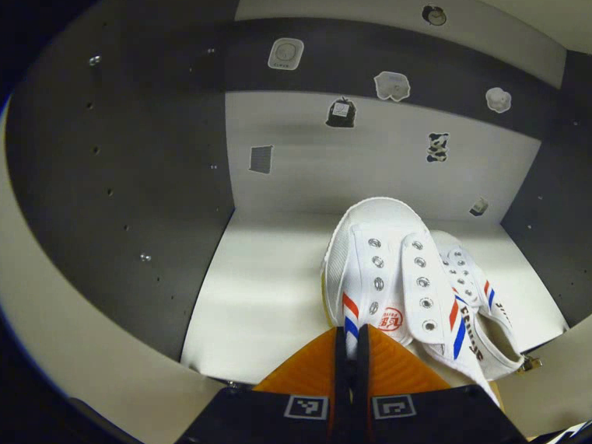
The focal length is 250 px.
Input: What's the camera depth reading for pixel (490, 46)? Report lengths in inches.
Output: 6.1
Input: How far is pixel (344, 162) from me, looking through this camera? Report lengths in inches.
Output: 12.8
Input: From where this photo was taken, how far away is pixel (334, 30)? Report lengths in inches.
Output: 7.5
